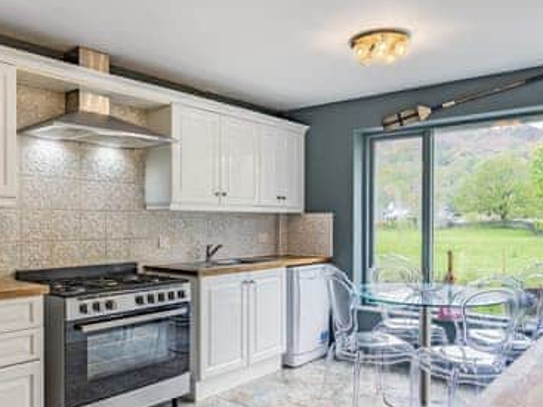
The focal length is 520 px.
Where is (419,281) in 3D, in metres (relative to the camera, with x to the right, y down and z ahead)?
(1.24, 0.67, 4.38)

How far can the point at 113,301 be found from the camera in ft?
9.74

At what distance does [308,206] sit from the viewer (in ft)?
17.2

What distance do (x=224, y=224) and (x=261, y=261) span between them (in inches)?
19.0

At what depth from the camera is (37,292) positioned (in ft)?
8.76

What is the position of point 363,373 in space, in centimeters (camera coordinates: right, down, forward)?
(77, 144, 432)

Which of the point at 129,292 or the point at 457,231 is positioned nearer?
the point at 129,292

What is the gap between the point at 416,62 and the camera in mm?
3808

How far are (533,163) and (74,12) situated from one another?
3.43m

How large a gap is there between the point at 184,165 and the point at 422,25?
6.12 ft

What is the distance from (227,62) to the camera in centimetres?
379

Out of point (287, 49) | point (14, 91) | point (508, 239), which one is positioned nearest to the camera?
point (14, 91)

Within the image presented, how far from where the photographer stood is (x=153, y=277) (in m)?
3.57

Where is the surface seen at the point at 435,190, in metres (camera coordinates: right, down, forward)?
(1.44, -0.11, 4.65)

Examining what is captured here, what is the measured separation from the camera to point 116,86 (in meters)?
3.49

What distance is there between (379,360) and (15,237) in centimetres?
282

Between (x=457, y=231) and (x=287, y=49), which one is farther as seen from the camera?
(x=457, y=231)

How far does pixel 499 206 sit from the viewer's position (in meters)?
4.30

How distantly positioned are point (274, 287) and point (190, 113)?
155 cm

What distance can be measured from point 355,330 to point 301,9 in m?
2.18

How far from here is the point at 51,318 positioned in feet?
9.30

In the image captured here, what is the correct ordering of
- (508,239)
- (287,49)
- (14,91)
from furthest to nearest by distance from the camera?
1. (508,239)
2. (287,49)
3. (14,91)

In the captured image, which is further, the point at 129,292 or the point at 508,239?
the point at 508,239
